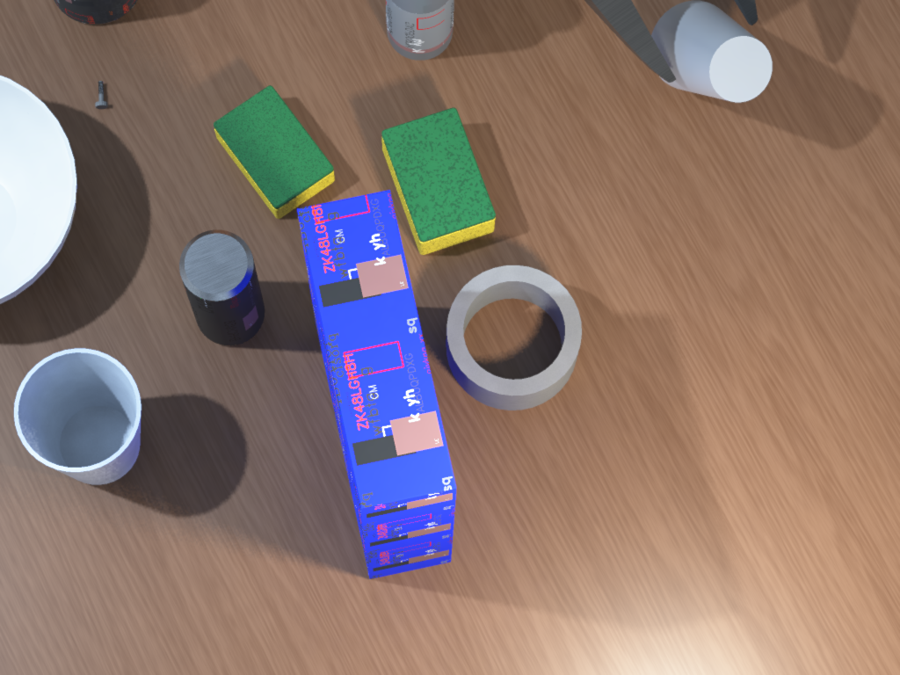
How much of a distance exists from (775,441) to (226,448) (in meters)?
0.41

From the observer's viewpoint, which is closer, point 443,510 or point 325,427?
point 443,510

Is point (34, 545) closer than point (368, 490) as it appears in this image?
No

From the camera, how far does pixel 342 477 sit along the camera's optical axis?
5.887 feet

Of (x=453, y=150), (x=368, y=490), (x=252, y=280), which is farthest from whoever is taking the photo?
(x=453, y=150)

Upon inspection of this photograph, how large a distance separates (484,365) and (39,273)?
1.118 feet

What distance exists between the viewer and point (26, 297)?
1827 millimetres

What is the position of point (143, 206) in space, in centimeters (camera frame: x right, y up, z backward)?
(-23.7, 10.1, -184.7)

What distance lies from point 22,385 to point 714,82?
0.55 meters

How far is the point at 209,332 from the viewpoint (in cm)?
179.0

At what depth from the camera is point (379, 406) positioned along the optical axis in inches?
59.81

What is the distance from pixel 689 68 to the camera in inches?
69.69

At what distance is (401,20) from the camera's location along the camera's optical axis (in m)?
1.81

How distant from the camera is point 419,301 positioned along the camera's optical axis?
1.83 meters

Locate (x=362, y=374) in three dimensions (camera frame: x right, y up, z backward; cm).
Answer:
(-5.6, -2.4, -152.4)

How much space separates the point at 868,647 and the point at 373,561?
0.38 m

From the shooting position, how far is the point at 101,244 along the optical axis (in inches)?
72.40

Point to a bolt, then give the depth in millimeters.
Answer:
(101, 101), 1859 millimeters
